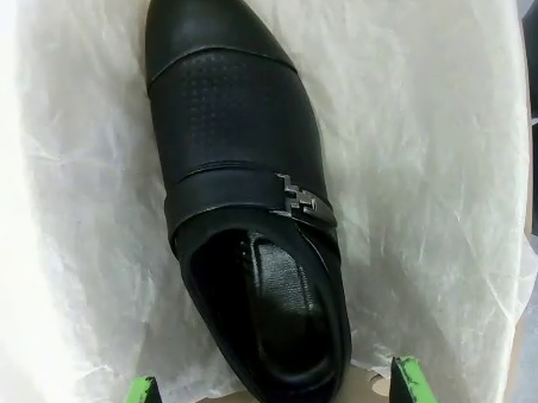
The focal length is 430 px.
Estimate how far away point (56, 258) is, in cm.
18.4
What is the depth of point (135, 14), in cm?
22.6
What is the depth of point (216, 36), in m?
0.206
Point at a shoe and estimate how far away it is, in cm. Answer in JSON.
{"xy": [243, 180], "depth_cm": 19.3}
